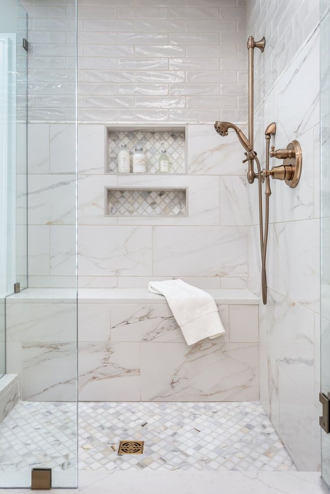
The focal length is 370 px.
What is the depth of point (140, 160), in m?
2.527
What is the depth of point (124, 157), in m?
2.533
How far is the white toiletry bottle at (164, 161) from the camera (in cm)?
254.3
